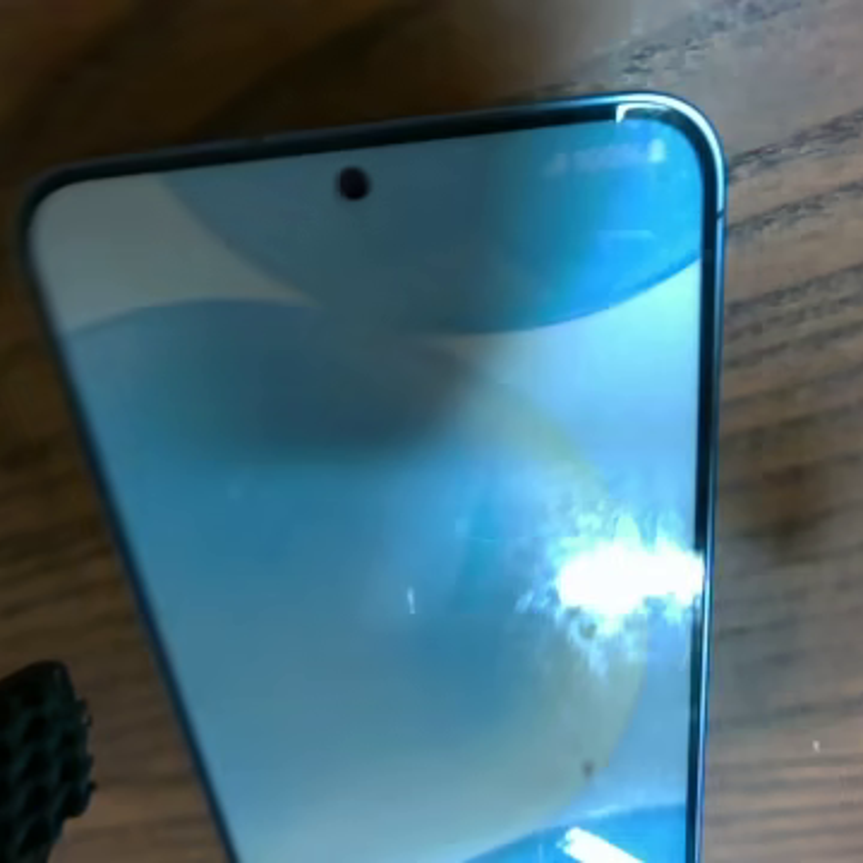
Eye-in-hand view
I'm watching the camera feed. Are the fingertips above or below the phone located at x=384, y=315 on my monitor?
below
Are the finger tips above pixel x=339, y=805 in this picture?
yes
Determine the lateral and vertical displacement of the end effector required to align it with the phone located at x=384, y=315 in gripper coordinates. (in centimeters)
0.7 cm to the left / 4.6 cm up
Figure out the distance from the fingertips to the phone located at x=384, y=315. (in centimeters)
4.8 cm
